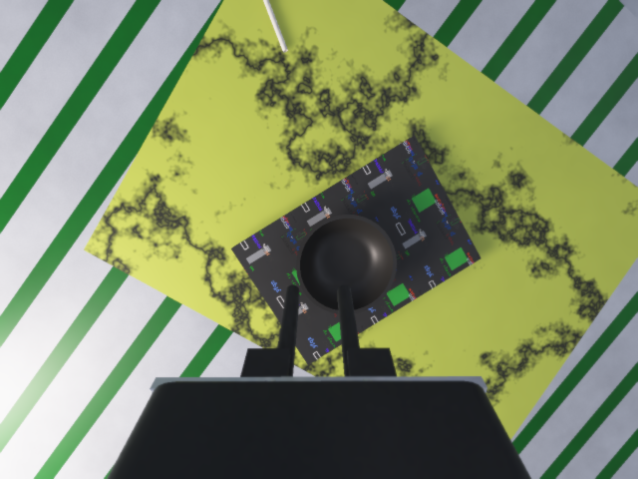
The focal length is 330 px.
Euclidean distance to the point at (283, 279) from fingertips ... 91 millimetres
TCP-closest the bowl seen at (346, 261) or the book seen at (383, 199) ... the bowl
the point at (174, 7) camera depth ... 256 millimetres
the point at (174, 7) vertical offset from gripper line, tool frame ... 162 millimetres up
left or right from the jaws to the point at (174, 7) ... left
